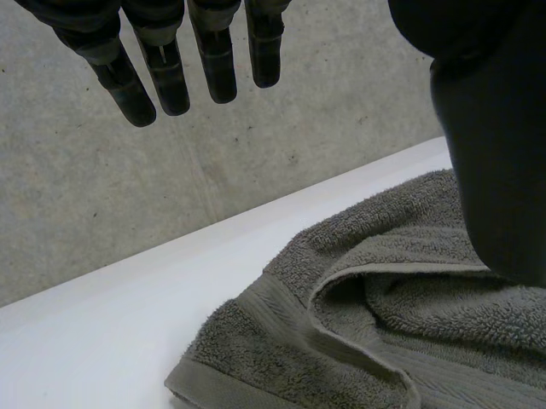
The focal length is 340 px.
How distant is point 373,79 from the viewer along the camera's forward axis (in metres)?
0.808

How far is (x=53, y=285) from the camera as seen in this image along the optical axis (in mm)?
611

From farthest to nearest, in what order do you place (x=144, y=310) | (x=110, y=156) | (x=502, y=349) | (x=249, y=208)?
(x=249, y=208) → (x=110, y=156) → (x=144, y=310) → (x=502, y=349)

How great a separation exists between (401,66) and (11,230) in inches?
35.70

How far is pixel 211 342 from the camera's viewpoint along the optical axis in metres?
0.223

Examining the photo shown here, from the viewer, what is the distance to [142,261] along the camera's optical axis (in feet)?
1.970

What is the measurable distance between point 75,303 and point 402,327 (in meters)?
0.479

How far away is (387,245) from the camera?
0.765 ft

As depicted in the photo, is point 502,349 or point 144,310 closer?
point 502,349

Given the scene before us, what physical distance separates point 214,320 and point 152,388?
0.110 metres

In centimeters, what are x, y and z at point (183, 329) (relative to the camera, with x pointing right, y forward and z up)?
(-9.5, 35.4, -13.0)

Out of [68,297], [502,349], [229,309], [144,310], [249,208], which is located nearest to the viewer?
[502,349]

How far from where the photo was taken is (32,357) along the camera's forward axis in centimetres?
37.4

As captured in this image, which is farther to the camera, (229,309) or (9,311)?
(9,311)

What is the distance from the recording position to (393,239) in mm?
241

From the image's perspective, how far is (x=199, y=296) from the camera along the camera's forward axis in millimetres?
412

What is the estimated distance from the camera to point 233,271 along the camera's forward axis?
458mm

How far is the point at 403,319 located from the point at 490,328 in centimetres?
4.7

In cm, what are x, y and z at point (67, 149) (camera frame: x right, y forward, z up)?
(-36.8, 59.4, 10.4)

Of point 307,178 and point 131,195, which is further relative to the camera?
point 307,178

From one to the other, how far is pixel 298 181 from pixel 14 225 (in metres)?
0.550

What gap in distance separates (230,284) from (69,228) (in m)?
0.376

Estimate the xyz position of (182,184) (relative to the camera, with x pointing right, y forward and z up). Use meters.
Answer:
(-0.185, 0.676, 0.046)
